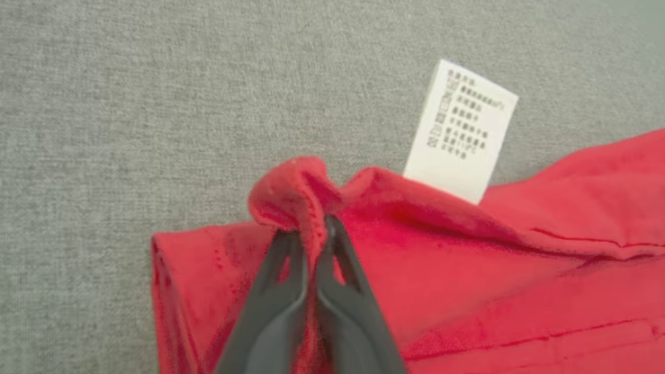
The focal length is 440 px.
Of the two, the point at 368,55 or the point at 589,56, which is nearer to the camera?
the point at 368,55

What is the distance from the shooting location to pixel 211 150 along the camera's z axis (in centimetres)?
13.5

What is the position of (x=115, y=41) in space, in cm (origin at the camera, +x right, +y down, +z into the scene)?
(-6.9, -4.6, 13.7)

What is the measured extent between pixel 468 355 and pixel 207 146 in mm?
110

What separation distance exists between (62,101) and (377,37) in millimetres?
127

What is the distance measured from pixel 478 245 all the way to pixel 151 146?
111 mm

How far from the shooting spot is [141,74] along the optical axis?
0.14 metres

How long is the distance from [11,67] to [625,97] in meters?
0.31

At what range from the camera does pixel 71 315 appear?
100 millimetres

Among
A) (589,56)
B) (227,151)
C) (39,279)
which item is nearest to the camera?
(39,279)

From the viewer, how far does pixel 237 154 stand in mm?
139

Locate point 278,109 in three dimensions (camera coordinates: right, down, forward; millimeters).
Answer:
(-19, -27, 154)

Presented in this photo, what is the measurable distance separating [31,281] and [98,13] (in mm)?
89

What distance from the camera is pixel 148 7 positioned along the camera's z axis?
0.15 metres

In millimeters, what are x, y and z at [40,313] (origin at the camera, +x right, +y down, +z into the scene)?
(-69, 30, 97)

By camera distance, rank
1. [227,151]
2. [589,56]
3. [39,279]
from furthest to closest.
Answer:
[589,56] → [227,151] → [39,279]

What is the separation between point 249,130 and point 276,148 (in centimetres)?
1.1

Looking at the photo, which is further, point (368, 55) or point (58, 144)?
point (368, 55)

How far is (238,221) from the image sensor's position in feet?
0.42

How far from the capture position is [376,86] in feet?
0.59

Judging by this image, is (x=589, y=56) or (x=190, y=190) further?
(x=589, y=56)

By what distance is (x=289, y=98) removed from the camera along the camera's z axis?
0.519 ft

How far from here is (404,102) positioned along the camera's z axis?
18.2 centimetres
